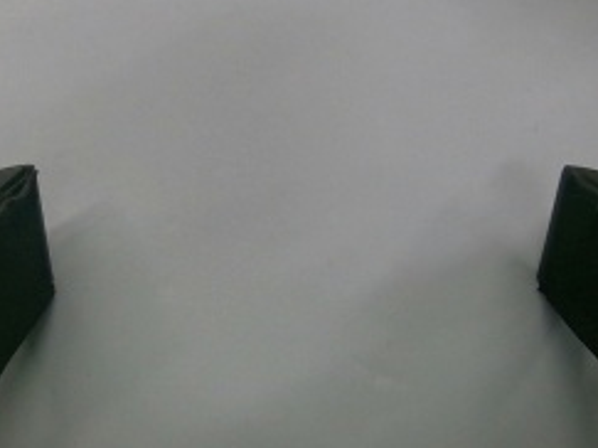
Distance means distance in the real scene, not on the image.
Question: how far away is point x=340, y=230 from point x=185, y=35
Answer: 5.8 cm

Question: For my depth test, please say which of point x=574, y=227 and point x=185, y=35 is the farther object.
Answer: Point x=185, y=35

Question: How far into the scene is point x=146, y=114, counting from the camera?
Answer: 11.2 cm

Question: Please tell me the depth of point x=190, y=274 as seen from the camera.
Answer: 10.1 cm

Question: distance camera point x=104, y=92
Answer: 11.3 cm

